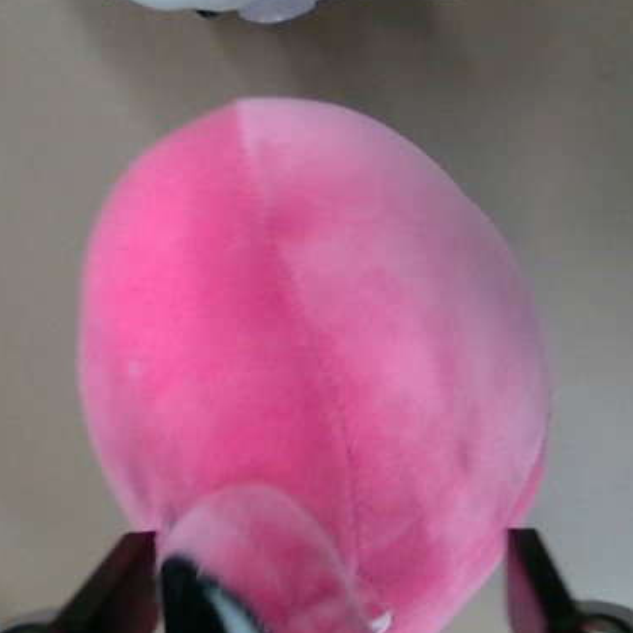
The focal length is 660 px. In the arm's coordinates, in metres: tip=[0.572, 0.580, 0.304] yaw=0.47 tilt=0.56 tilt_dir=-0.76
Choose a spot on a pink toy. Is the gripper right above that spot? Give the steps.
Pink toy: pixel (313, 373)
Going straight down, the gripper lands at: (333, 545)
Offset right in the image ≈ 0.002 m
Offset up in the image ≈ 0.027 m
Image right, in the arm's axes = (cos(yaw), sin(yaw)) = (cos(0.47), sin(0.47)) = (0.892, 0.453)
Image up, in the arm's axes = (-sin(yaw), cos(yaw)) = (-0.453, 0.892)
Move = offset right · image right + offset up · image up = 0.002 · (0.892, 0.453) + 0.027 · (-0.453, 0.892) = (-0.010, 0.025) m
Goal = tip + move = (0.572, 0.580) + (-0.010, 0.025) = (0.562, 0.605) m
Length of the move = √((-0.010)² + 0.025²) = 0.027 m
Lined up (within 0.02 m)? 0.027 ≥ 0.02, so no
